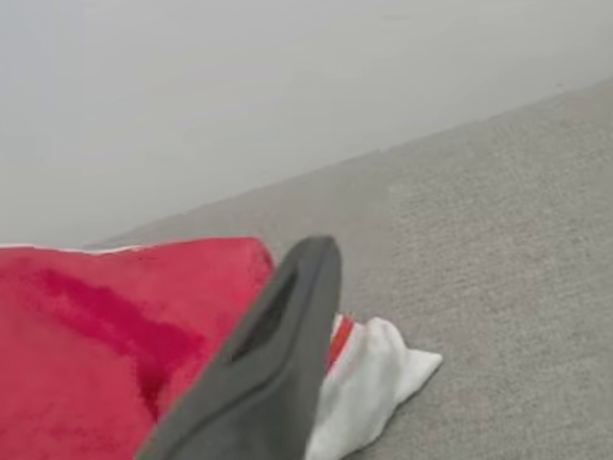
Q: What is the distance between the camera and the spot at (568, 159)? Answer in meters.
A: 0.315m or so.
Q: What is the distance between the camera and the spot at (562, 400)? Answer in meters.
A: 0.221m or so.
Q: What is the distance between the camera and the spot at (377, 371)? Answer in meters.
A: 0.230m or so.
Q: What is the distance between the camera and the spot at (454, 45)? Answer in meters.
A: 0.503m or so.
